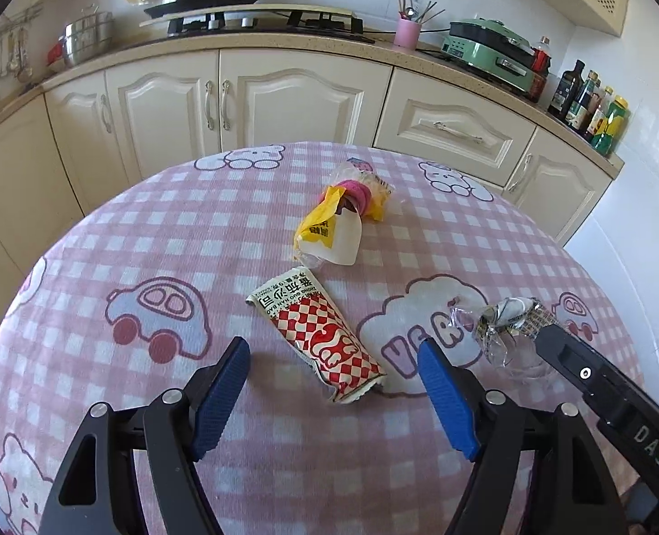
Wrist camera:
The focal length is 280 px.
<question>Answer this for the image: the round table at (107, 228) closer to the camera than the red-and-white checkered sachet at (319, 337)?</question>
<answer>no</answer>
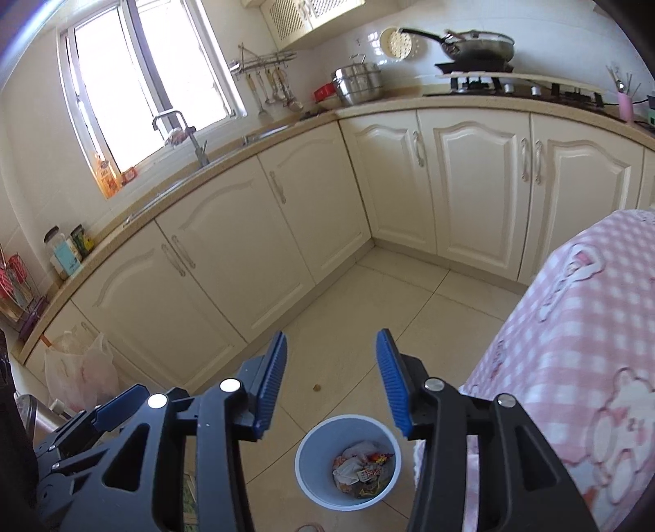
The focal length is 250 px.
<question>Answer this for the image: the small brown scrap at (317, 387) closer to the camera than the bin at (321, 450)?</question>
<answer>no</answer>
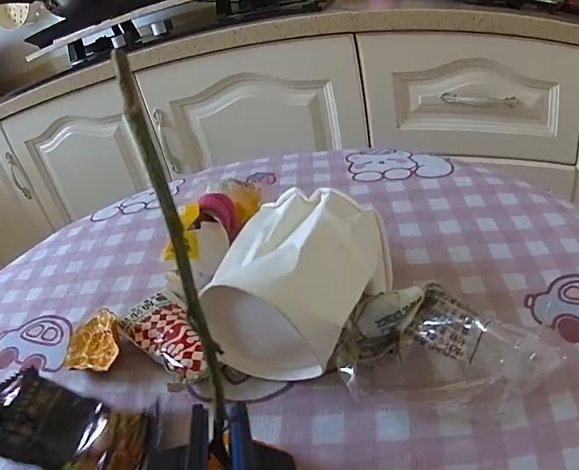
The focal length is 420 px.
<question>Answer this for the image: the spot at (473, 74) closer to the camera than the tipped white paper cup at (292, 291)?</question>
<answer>no</answer>
